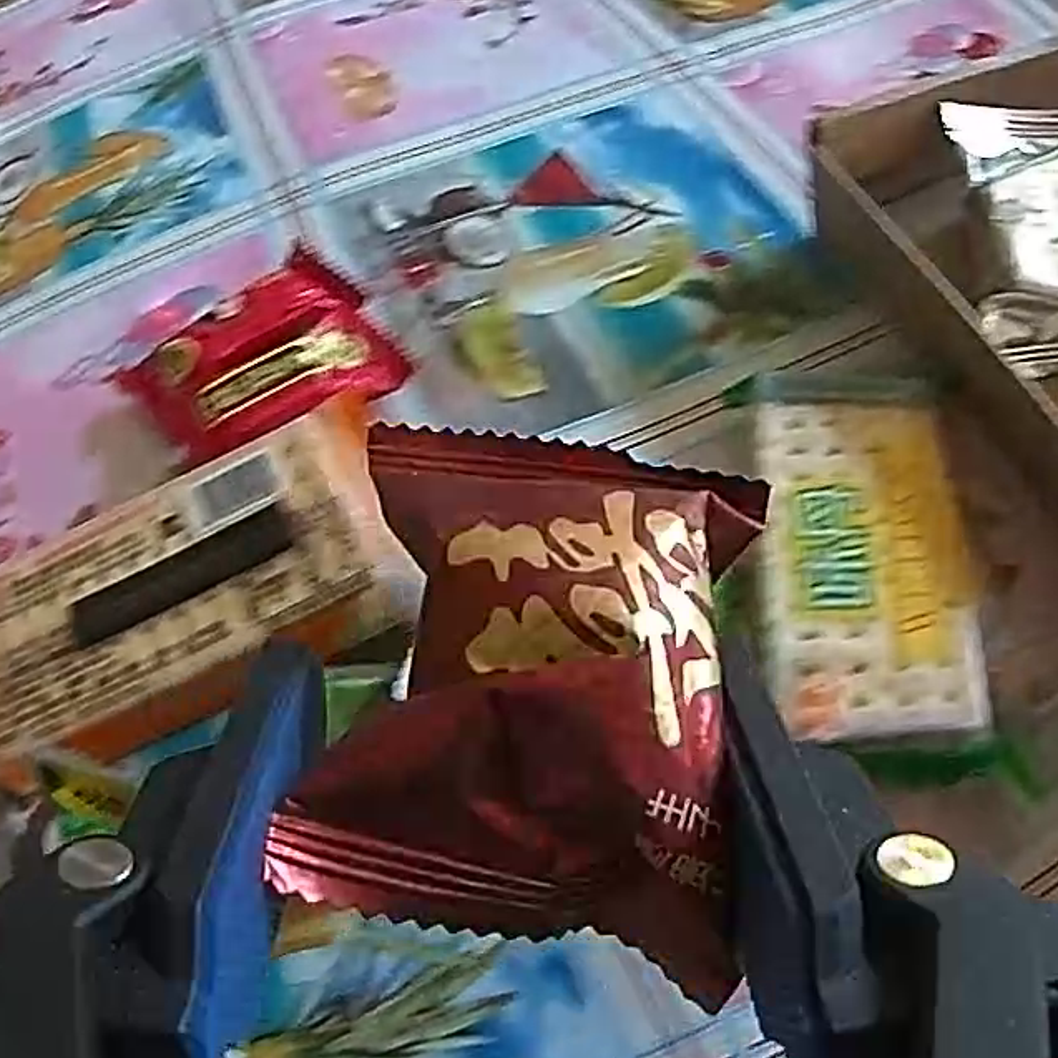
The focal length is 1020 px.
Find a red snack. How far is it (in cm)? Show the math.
Location: (293, 339)
Edges: (173, 441), (362, 306)
Apparent size = sqrt((362 - 173)**2 + (441 - 306)**2) = 232 px
Actual size ~ 6.6 cm
Depth = focal length * actual size / apparent size = 1020 * 6.6 / 232 = 29.0 cm
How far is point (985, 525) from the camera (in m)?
0.227
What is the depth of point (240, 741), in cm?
9.5
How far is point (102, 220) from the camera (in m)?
0.355
